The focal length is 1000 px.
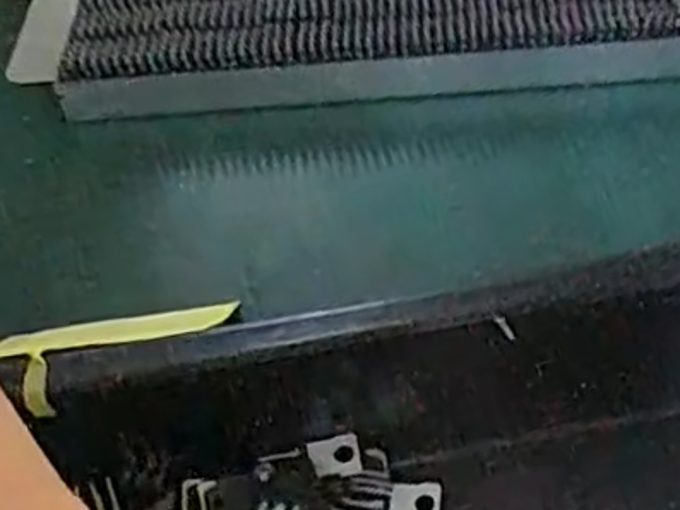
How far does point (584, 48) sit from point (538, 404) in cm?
19.9

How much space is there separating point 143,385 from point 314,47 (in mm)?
216

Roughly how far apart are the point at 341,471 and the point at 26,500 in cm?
11.4

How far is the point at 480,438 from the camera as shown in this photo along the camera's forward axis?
350 mm

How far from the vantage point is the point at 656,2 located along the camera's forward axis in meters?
0.47

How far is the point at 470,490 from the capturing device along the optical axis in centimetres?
34.4

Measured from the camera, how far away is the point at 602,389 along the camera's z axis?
345 millimetres

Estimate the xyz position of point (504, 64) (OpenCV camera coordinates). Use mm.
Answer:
(80, -92, 475)

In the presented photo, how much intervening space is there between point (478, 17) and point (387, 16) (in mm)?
45

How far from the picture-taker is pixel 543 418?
348mm

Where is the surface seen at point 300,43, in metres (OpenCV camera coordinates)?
(-0.017, -0.100, 0.477)

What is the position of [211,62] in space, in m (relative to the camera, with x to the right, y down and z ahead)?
(-0.059, -0.091, 0.483)

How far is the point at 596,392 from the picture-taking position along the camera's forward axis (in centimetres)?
34.5

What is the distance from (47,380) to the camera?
0.31m

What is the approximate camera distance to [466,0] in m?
0.49

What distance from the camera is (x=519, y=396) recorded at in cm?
34.6
